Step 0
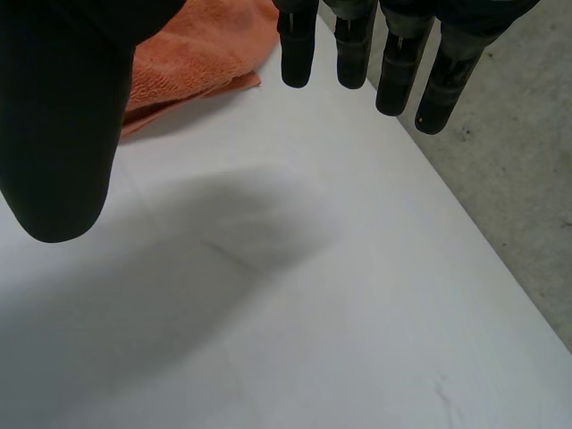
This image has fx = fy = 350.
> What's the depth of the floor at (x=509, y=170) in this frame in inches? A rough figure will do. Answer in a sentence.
The distance from the camera to the floor at (x=509, y=170) is 22 in.
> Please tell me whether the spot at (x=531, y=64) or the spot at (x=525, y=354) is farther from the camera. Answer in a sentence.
Comparing the spot at (x=531, y=64) with the spot at (x=525, y=354), the object at greater depth is the spot at (x=531, y=64).
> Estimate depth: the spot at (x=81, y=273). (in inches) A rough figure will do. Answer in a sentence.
The camera sees the spot at (x=81, y=273) at a depth of 7 in.
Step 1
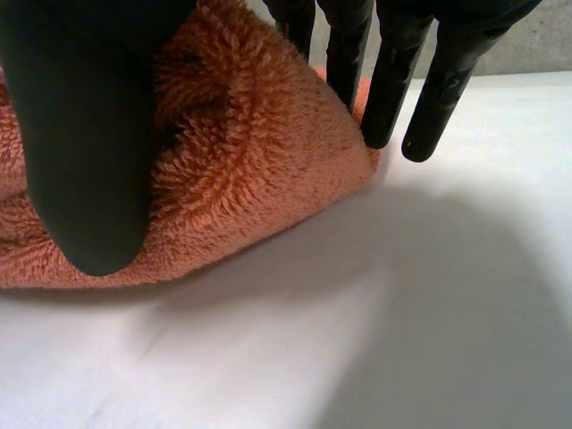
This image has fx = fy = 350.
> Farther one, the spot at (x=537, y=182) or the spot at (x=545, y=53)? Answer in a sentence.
Of the two, the spot at (x=537, y=182) and the spot at (x=545, y=53), the farther is the spot at (x=545, y=53).
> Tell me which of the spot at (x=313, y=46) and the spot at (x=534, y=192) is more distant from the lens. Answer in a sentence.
Measured from the camera, the farther of the spot at (x=313, y=46) and the spot at (x=534, y=192) is the spot at (x=313, y=46).
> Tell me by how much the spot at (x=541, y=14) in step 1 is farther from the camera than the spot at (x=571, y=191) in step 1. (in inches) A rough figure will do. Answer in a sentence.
The additional distance from the camera to the spot at (x=541, y=14) in step 1, beyond the spot at (x=571, y=191) in step 1, is 13 in.
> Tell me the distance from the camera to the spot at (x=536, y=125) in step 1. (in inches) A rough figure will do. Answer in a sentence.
The spot at (x=536, y=125) in step 1 sits 9 in from the camera.
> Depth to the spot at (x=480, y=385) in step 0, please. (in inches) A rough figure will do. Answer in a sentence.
Measured from the camera, the spot at (x=480, y=385) in step 0 is 13 in away.
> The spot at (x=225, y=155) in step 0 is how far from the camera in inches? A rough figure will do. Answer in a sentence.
The z-distance from the camera to the spot at (x=225, y=155) in step 0 is 11 in.
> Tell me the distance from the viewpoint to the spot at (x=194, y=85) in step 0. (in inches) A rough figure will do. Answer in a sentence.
As far as I can tell, the spot at (x=194, y=85) in step 0 is 9 in from the camera.
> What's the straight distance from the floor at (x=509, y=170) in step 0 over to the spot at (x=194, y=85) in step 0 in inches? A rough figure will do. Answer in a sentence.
The estimated distance from the spot at (x=194, y=85) in step 0 to the floor at (x=509, y=170) in step 0 is 21 in.
